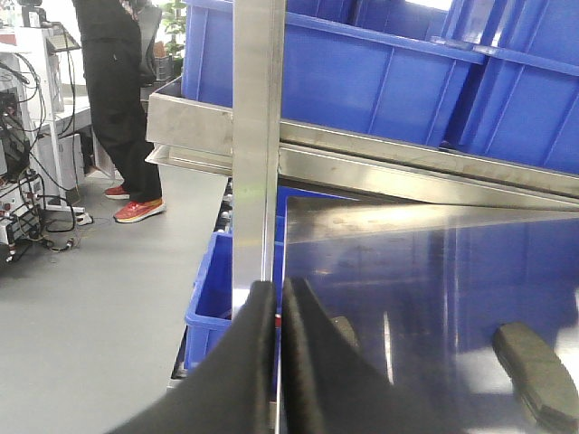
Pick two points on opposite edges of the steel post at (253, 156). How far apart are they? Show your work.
True size: about 6.2 cm
Opposite edges: (232, 156), (278, 156)
Size in pixels = 278 - 232 = 46 px
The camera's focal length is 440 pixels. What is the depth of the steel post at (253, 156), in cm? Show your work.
Depth = focal length * true size / size in pixels = 440 * 6.2 / 46 = 59.3 cm
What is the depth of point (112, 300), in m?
1.783
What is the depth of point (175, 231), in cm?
234.9
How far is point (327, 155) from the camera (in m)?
0.635
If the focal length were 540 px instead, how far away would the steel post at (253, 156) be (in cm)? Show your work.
Depth = focal length * true size / size in pixels = 540 * 6.2 / 46 = 72.8 cm
